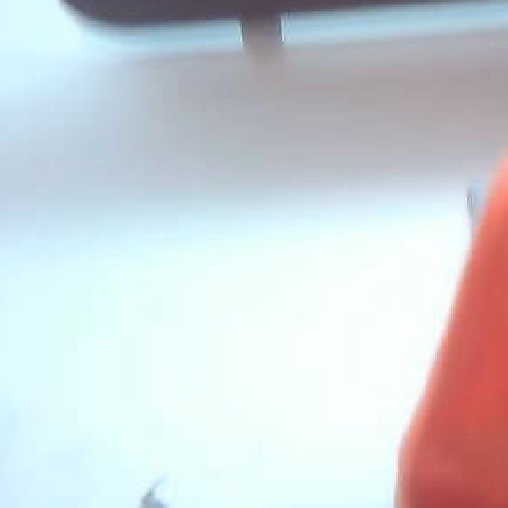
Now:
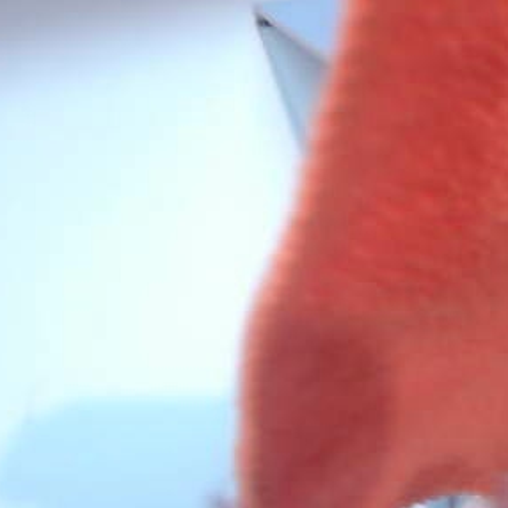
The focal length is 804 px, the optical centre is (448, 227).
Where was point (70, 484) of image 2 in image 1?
out of view
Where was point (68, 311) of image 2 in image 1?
[294, 402]
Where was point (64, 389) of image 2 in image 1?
[280, 460]
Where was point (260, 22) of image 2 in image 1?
[473, 205]
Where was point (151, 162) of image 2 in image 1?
[373, 301]
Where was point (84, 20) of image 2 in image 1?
[349, 188]
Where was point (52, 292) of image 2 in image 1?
[287, 385]
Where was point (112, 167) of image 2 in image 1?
[346, 300]
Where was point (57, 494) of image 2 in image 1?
out of view
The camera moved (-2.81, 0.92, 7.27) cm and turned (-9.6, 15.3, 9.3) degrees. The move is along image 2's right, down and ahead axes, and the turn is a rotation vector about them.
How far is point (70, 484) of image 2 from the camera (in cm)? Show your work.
Same point in image 1: out of view, so can't triangulate
Depth ≈ 23.5 cm
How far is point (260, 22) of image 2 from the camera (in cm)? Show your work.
Same point in image 1: (473, 205)
Lens distortion: small
Corrected for the turn = (473, 205) rotated by (9.6, -15.3, -9.3) degrees = (238, 80)
Parallax in y = 80 - 22 = 58 px
Pixels from centre = 80 - 227 = -147 px
Depth = (focal length * move down - pixels from centre * move ahead) / parallax = (804 * 0.92 - (-147) * 7.27) / 58 = (739.68 - (-1068.69)) / 58 = 1808.37 / 58 = 31.2 cm
